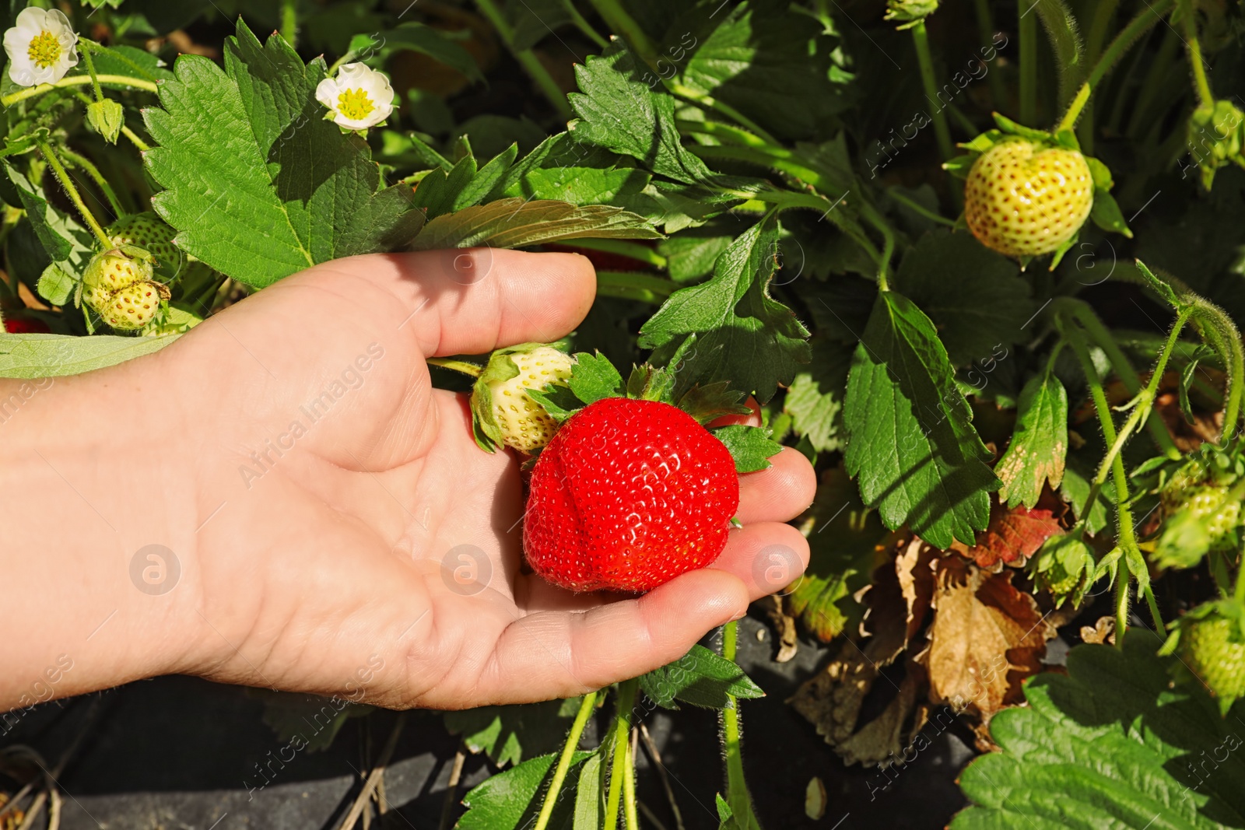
est. distance the ripe red strawberry at (628, 498) to the unripe green strawberry at (1027, 197): 9.8 cm
camera-to-green serrated leaf at (265, 167) distance: 29.5 cm
range the green serrated leaf at (265, 167) to the spot at pixel (626, 502): 11.4 cm
the ripe red strawberry at (628, 498) distance to camera: 26.7 cm
front-most of the unripe green strawberry at (1027, 197), the spot at pixel (503, 328): The unripe green strawberry at (1027, 197)
the spot at pixel (459, 287) depth value: 29.6 cm
lens-to-spot at pixel (257, 98) distance: 29.1 cm
the spot at pixel (257, 98) ↔ the spot at pixel (503, 328) distance: 7.5 cm
